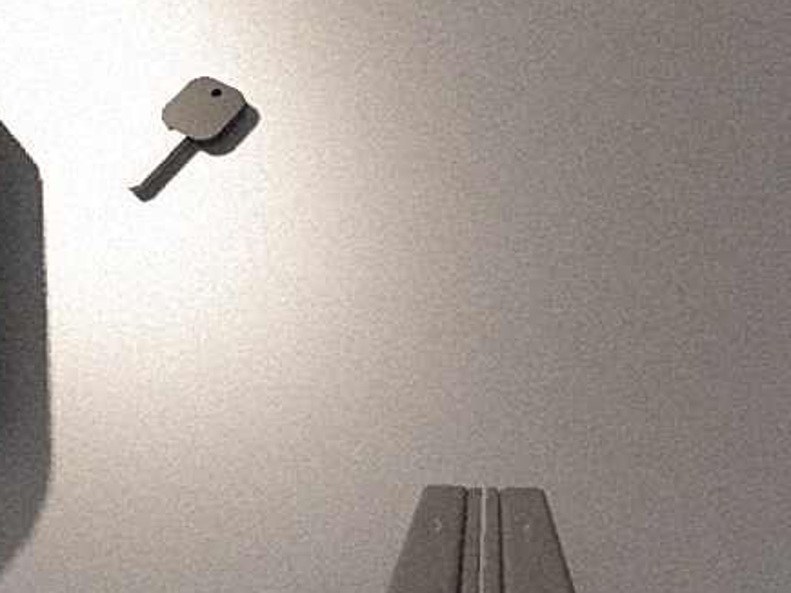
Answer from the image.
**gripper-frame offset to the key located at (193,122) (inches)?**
Left: 4.0 in, up: 2.7 in and forward: 5.6 in

